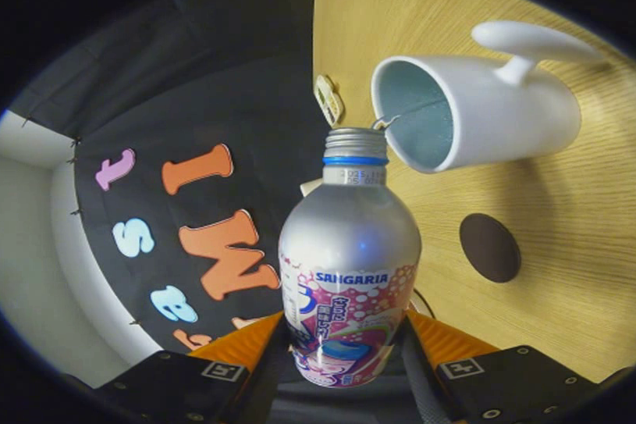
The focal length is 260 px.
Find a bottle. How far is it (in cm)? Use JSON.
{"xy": [350, 240], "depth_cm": 9.2}
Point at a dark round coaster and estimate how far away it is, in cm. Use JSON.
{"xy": [489, 247], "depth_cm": 20.2}
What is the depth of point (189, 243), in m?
0.838
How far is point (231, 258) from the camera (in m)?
0.871
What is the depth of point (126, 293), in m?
0.843
